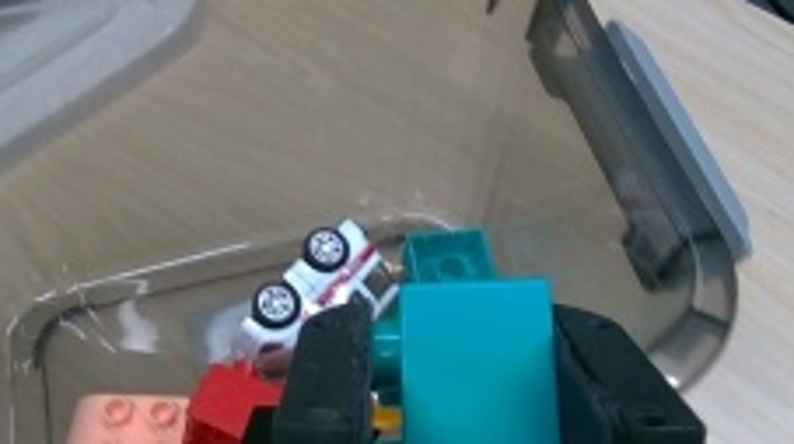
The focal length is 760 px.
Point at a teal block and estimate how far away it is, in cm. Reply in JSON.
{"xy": [480, 431], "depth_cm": 9.1}
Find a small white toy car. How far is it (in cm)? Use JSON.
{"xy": [337, 270], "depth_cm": 27.4}
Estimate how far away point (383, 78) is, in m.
0.28
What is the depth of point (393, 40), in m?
0.27
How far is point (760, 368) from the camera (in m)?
0.31
